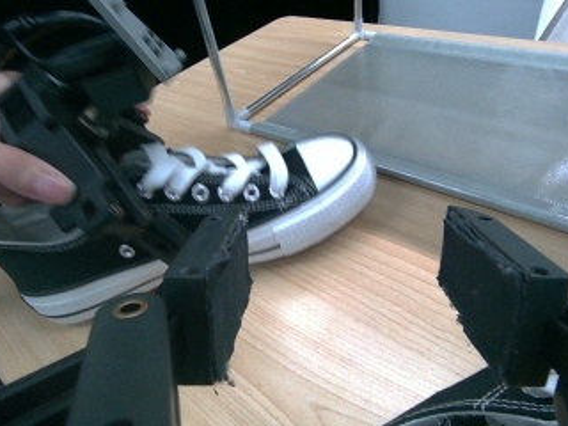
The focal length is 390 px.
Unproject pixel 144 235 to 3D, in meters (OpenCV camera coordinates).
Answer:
(-0.078, 0.012, 0.224)

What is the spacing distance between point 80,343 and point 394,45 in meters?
0.482

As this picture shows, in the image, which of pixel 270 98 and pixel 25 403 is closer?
pixel 25 403

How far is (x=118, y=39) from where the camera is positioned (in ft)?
0.643

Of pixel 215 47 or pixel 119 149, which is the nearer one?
pixel 119 149

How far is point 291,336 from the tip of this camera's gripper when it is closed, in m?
0.144

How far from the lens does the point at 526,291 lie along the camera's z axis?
0.066 metres

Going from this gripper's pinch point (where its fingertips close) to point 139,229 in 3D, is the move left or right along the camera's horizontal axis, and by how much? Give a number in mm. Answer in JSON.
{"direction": "left", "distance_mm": 96}

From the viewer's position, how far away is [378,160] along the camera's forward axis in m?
0.336

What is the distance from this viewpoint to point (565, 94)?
0.355 meters

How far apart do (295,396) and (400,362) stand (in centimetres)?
6.1

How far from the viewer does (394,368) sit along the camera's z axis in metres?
0.210

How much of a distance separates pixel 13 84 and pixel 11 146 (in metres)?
0.031

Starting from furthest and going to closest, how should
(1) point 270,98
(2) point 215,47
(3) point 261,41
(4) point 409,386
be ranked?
1. (3) point 261,41
2. (1) point 270,98
3. (2) point 215,47
4. (4) point 409,386

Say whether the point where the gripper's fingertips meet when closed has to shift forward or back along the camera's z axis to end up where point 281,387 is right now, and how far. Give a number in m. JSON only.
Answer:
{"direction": "forward", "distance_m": 0.104}

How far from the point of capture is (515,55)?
425 millimetres

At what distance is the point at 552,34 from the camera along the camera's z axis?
1.706 metres

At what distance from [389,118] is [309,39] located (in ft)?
0.833

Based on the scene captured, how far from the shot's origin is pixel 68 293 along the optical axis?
0.257m

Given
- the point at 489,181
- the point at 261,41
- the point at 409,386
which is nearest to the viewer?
the point at 409,386

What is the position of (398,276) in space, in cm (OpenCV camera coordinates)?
(7.6, 4.2, 25.1)

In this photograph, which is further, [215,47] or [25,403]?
[215,47]

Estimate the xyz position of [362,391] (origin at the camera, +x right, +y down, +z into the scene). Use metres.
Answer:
(0.043, 0.096, 0.205)

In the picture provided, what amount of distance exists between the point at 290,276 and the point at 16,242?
0.172 m

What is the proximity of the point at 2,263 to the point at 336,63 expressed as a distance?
410mm

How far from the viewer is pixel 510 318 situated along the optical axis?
70 mm

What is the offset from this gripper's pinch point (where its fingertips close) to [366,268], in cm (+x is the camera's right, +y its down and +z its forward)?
(4.0, 3.2, 15.0)
